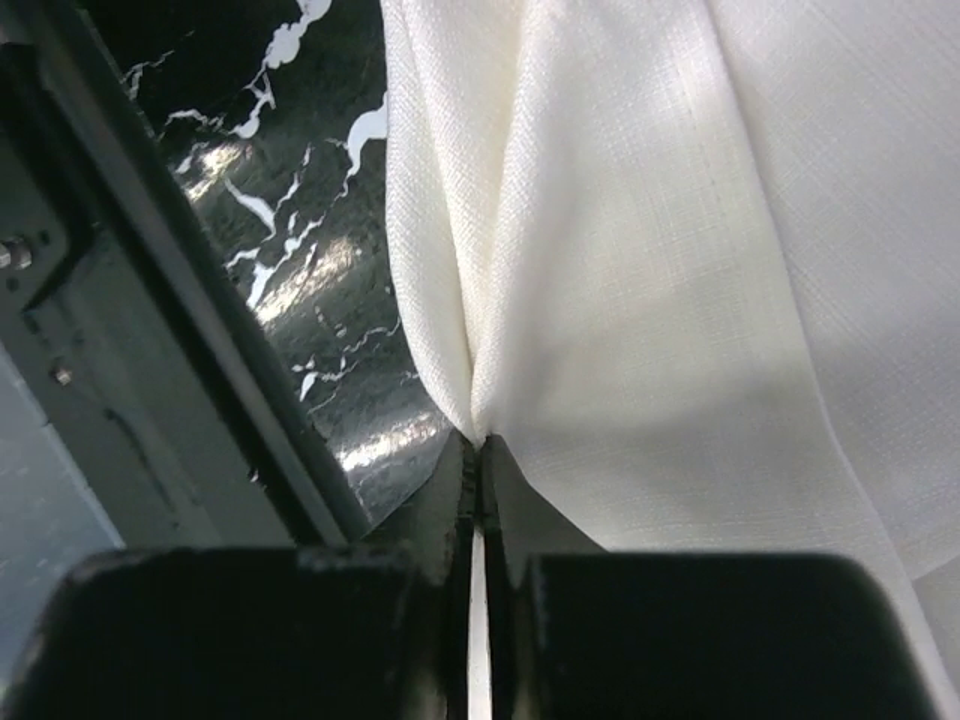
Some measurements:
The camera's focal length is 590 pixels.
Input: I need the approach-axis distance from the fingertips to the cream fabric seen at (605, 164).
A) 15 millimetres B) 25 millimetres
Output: B)
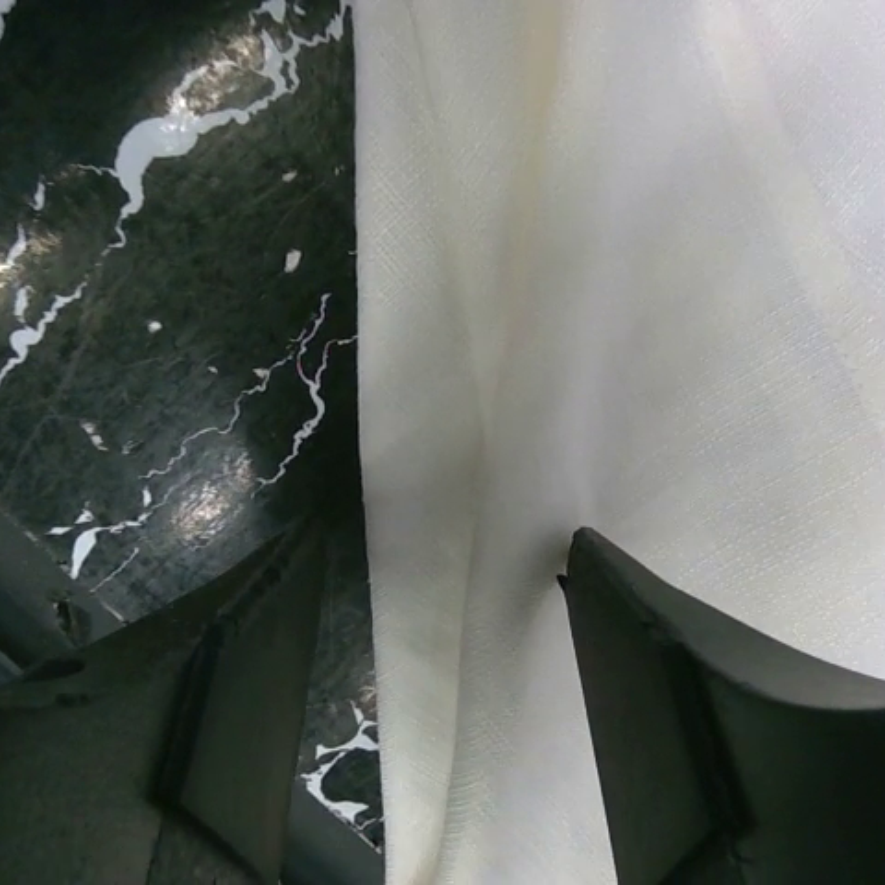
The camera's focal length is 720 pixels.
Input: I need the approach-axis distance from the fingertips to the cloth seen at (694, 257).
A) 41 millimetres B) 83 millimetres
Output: A)
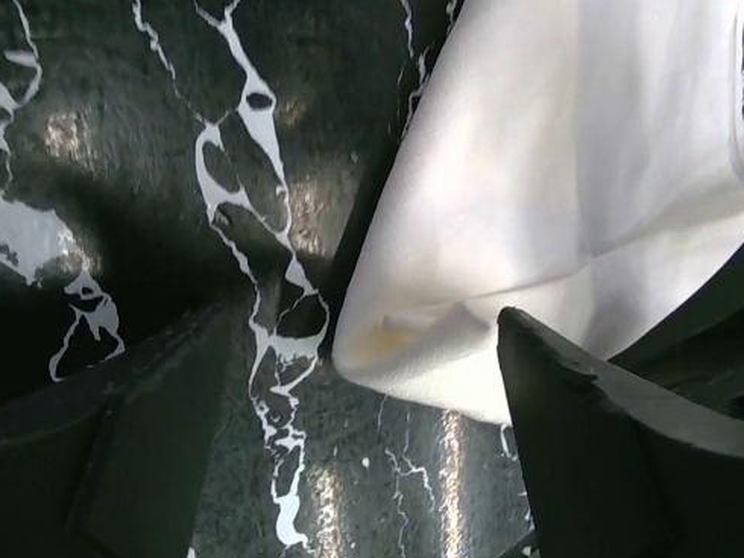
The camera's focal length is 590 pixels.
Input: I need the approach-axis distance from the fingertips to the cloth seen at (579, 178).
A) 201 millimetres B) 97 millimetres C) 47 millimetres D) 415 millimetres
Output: B)
